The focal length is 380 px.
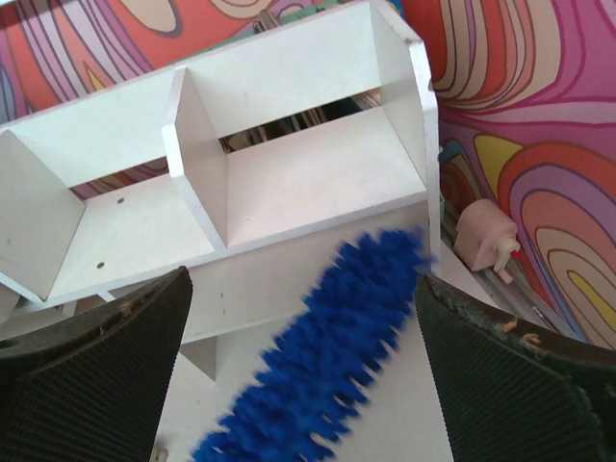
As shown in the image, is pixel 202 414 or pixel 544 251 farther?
pixel 202 414

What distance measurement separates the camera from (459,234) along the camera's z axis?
0.55m

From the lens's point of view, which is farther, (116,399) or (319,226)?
(319,226)

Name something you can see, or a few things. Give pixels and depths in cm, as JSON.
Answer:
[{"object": "bookshelf", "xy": [288, 183], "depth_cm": 37.5}]

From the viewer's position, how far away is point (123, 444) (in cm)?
9.6

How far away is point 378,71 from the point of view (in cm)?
38.2

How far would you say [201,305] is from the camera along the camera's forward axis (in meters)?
0.47

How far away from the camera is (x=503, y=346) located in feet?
0.27

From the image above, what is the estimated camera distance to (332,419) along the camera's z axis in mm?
215

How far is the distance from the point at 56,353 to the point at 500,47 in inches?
18.09

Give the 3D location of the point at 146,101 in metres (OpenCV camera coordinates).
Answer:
(-0.156, -0.130, 0.368)

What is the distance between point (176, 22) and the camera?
605 millimetres

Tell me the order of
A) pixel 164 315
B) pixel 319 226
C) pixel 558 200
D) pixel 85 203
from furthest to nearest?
pixel 85 203 > pixel 558 200 > pixel 319 226 > pixel 164 315

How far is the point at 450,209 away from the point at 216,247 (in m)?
0.46

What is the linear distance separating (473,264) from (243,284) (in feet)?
1.05

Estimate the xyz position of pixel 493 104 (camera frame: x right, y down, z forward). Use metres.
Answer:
(0.217, -0.152, 0.440)

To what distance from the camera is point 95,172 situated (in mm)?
422

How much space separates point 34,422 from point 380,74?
0.39 m
